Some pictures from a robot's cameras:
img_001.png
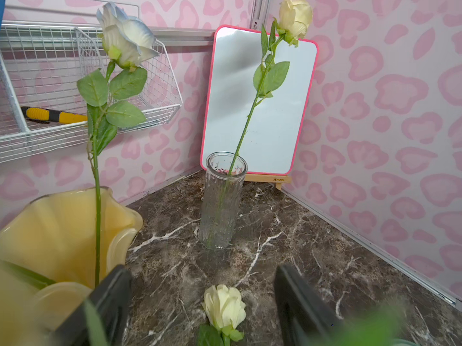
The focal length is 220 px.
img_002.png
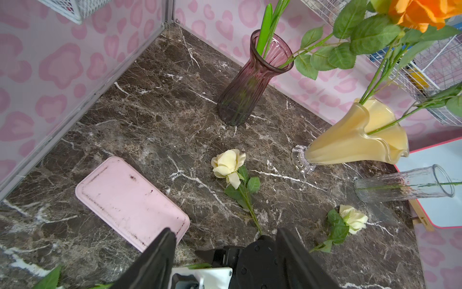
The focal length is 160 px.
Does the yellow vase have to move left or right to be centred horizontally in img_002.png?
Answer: left
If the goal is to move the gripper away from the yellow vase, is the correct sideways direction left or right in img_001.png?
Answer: right
